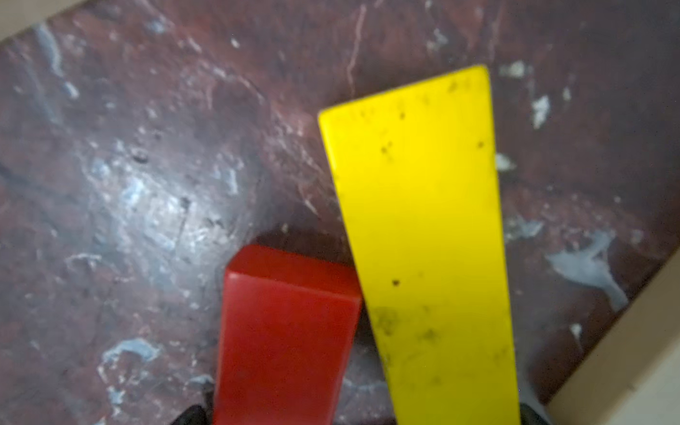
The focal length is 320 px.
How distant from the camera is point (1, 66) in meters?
0.073

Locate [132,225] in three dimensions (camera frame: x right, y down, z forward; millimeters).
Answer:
(-50, 3, 81)

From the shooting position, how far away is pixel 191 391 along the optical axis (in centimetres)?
9.6

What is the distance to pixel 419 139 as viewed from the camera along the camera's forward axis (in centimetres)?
5.8

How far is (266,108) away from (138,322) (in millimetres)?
65

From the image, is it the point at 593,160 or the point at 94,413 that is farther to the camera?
the point at 94,413

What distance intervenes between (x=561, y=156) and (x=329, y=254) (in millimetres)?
57

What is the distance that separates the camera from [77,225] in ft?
0.271

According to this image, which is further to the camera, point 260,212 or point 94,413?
point 94,413

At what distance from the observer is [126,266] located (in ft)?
0.279

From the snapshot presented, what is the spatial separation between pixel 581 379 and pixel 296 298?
8.1 cm

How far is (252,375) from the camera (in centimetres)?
7.2

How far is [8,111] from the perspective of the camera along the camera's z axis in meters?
0.076

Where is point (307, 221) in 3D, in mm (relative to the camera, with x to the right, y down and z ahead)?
(-8, 2, 78)

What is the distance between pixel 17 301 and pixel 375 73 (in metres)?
0.108

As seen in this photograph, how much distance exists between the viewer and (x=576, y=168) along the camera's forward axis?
7.2 centimetres

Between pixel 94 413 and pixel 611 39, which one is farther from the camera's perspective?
pixel 94 413

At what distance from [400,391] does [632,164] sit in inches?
2.83

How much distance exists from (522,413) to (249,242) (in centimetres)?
8.3

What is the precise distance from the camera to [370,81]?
70mm

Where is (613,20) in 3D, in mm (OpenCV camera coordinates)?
(54, -35, 64)
